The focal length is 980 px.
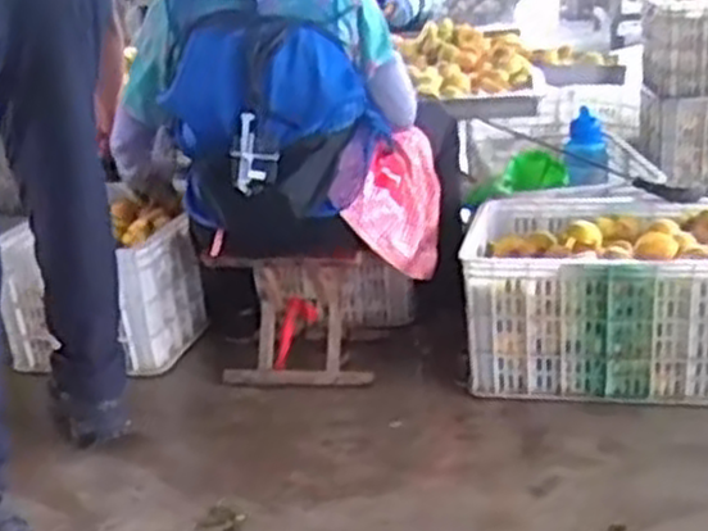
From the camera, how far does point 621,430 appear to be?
67.05 inches

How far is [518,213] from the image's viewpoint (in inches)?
73.31

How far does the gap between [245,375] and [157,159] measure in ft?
1.51

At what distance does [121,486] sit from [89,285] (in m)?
0.42

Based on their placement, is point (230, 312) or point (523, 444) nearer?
point (523, 444)

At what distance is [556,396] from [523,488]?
0.17 meters

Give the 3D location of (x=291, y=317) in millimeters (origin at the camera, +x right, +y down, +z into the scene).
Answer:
(-123, 104, 1949)

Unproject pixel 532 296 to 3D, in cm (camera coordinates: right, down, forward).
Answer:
(30.4, 5.3, 164.9)

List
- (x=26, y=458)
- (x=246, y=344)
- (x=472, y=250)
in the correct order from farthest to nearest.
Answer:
1. (x=246, y=344)
2. (x=472, y=250)
3. (x=26, y=458)

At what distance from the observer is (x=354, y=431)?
6.616 ft

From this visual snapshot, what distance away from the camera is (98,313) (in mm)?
1876

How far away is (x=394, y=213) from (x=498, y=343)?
292 mm

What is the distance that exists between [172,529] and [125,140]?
72.1cm

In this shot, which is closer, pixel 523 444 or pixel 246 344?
pixel 523 444

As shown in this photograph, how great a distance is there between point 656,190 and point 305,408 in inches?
32.48

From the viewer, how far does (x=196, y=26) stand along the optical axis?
1.64 metres

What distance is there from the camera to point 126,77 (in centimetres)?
177.0

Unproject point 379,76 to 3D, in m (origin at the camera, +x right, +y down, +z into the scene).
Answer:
(0.044, -0.321, 1.699)

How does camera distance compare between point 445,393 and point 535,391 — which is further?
point 445,393

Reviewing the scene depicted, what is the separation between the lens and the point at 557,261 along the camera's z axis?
1.61 m

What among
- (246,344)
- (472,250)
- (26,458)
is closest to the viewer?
(26,458)

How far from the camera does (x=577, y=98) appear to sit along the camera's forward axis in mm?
2464

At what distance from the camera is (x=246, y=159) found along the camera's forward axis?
64.42 inches
